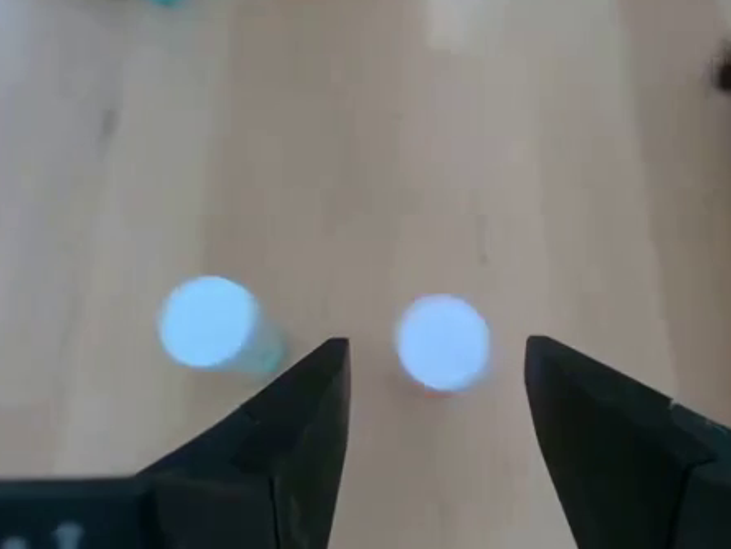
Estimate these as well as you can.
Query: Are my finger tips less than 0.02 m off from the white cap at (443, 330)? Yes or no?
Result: No.
